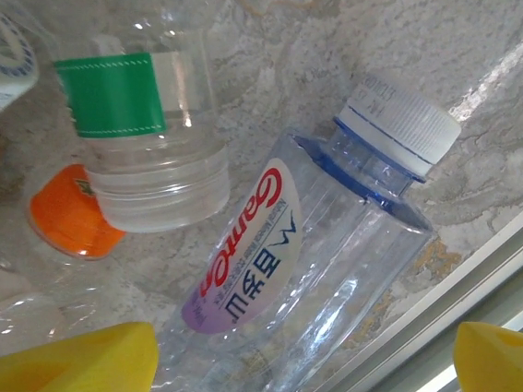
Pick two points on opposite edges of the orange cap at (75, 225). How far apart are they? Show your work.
Actual span ~ 3.0 cm
Edge pixels: (48, 182), (96, 258)
Span in pixels = sqrt((96 - 48)**2 + (258 - 182)**2) = 90 px
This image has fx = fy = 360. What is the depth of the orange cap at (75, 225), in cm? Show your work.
Depth = focal length * actual span / span in pixels = 360 * 3.0 / 90 = 12.0 cm
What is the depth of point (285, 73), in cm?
12.7
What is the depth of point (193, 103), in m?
0.13
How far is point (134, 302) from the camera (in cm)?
16.6
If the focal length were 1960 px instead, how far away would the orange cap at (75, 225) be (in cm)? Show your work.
Depth = focal length * actual span / span in pixels = 1960 * 3.0 / 90 = 65.3 cm
